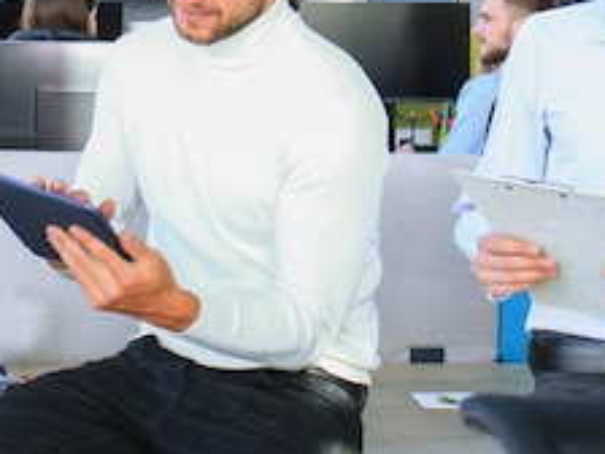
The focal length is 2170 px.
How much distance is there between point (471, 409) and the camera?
156 cm

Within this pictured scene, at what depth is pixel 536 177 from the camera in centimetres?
293

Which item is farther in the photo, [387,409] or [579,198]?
[387,409]

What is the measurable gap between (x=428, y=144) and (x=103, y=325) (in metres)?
3.53

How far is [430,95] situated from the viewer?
7.56m

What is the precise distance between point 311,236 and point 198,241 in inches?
7.4

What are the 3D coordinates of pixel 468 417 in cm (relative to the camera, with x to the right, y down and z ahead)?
(12, 14, 157)

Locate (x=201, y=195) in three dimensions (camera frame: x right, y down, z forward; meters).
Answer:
(-0.13, -0.04, 2.79)

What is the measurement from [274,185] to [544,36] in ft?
1.43

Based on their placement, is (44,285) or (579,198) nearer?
(579,198)

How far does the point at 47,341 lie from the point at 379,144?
3.31 feet

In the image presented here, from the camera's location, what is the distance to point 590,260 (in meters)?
2.66

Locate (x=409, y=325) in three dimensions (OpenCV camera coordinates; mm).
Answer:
(183, 170, 3770)

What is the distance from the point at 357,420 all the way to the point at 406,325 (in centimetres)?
96

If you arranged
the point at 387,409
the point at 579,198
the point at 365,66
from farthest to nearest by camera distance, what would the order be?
the point at 365,66
the point at 387,409
the point at 579,198

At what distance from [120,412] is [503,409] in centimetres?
138

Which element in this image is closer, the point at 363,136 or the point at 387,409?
the point at 363,136

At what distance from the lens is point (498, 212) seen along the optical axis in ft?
8.87

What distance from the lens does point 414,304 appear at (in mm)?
3769

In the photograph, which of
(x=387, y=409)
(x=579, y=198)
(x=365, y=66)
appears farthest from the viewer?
(x=365, y=66)

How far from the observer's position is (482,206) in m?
2.71

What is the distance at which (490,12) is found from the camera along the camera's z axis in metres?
6.04

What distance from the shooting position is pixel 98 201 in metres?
2.93
